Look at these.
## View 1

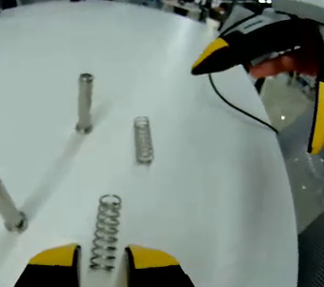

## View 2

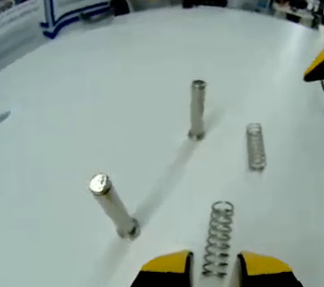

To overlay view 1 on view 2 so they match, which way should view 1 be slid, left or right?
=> Right.
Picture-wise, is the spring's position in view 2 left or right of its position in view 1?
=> Right.
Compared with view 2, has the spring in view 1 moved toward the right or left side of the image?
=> Left.
